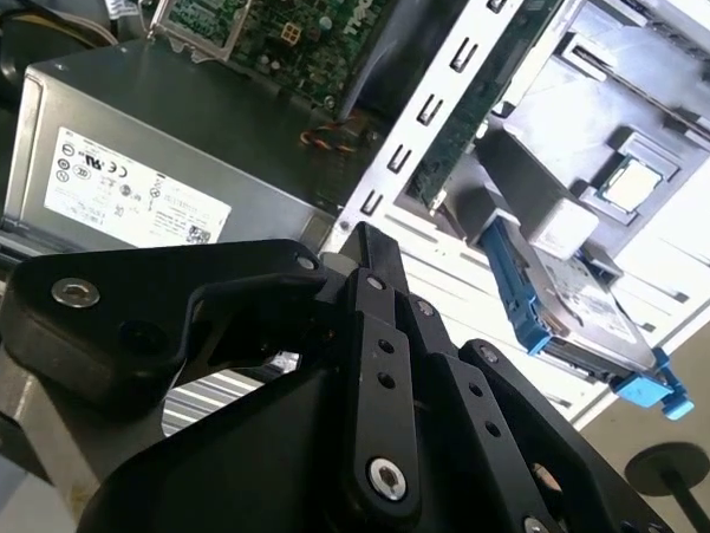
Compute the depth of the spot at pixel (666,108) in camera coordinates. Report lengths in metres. 0.326
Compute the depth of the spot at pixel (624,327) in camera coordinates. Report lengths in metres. 0.308
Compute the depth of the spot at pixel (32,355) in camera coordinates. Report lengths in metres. 0.067
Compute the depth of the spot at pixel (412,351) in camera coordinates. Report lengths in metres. 0.109
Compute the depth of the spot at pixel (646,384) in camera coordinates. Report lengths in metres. 0.269
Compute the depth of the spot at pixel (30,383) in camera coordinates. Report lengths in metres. 0.068
